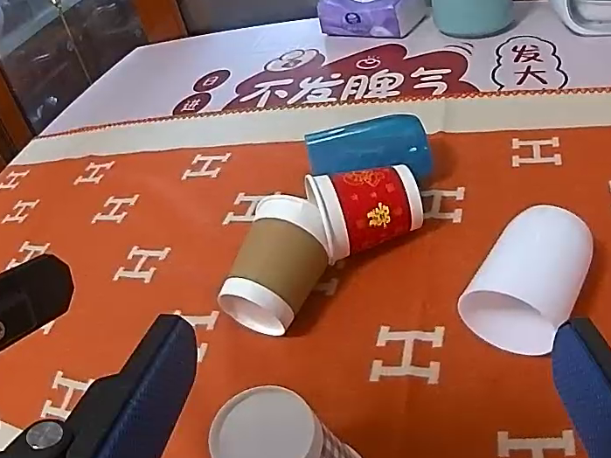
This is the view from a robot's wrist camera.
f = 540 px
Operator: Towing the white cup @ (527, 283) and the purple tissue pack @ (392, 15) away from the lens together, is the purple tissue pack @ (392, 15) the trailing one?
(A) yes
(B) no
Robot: B
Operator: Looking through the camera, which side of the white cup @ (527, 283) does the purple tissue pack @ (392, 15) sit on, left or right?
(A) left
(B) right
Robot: A
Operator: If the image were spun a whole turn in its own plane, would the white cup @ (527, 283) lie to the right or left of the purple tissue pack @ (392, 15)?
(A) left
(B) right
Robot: B
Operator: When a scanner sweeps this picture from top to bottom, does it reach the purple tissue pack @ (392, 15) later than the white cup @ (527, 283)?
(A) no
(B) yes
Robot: A
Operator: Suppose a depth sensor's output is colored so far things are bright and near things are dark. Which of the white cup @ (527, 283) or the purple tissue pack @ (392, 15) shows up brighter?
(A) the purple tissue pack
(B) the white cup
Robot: A
